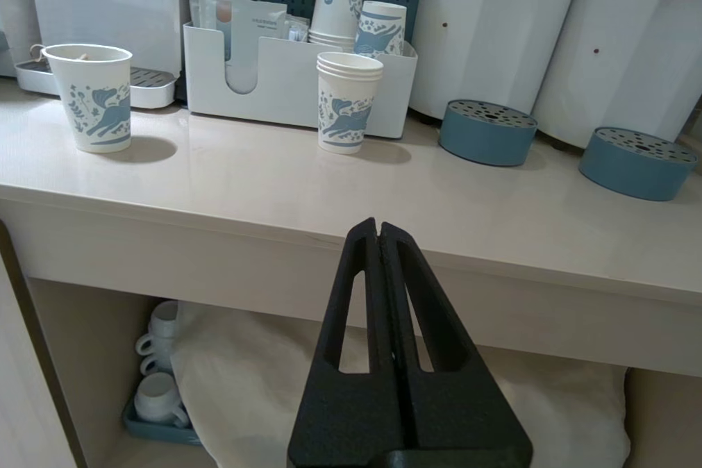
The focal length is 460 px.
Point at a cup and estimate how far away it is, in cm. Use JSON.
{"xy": [90, 67], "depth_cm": 39.9}
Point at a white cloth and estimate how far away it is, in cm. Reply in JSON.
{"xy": [241, 356], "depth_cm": 67.4}
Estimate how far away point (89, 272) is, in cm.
43.1
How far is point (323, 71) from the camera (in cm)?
48.6
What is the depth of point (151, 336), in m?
0.722
